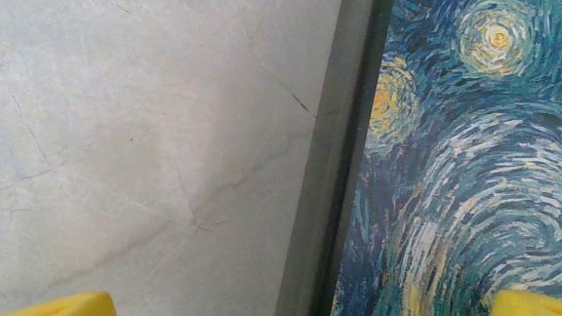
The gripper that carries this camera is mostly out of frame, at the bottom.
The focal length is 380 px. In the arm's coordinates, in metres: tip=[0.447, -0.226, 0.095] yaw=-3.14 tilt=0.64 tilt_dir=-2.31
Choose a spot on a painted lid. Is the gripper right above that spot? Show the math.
Painted lid: pixel (481, 145)
Where the gripper would land: (302, 311)
Error right in the image ~ 0.046 m
Error up in the image ~ 0.041 m
Image right, in the arm's axes = (cos(yaw), sin(yaw)) = (cos(-3.14), sin(-3.14)) = (-1.000, -0.002)
Image up, in the arm's axes = (-sin(yaw), cos(yaw)) = (0.002, -1.000)
Move = error right * image right + error up * image up = 0.046 * (-1.000, -0.002) + 0.041 * (0.002, -1.000) = (-0.046, -0.041) m
New position = tip + move = (0.447, -0.226) + (-0.046, -0.041) = (0.401, -0.267) m
Length of the move = sqrt((-0.046)**2 + (-0.041)**2) = 0.062 m
Lined up (within 0.02 m)? 0.062 >= 0.02, so no
